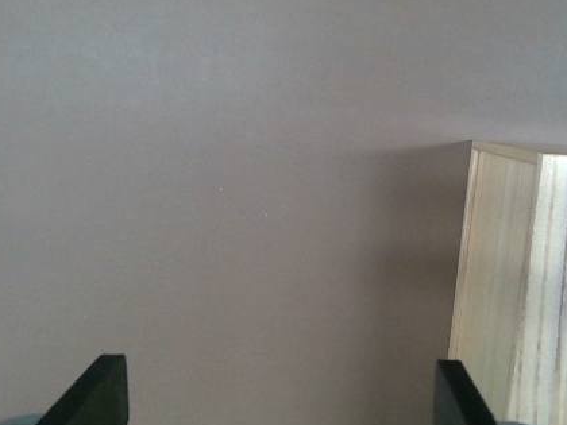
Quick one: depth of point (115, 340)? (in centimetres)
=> 71.0 centimetres
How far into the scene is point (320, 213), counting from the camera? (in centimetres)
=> 66.1 centimetres
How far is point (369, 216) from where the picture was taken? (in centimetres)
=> 65.8 centimetres
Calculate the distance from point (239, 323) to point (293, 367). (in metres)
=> 0.094 metres
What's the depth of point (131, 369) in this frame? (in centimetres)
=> 71.6 centimetres
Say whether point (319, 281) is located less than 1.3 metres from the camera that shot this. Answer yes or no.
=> Yes
